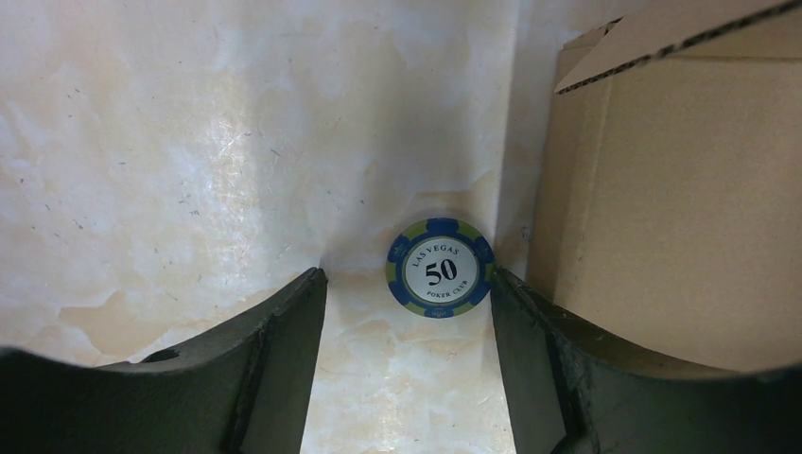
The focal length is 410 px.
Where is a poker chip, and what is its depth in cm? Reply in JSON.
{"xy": [441, 260], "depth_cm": 14.7}
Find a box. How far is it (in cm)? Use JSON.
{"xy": [667, 251], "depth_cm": 14.7}
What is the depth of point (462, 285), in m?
0.151
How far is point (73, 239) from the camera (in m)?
0.150
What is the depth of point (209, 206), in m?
0.144
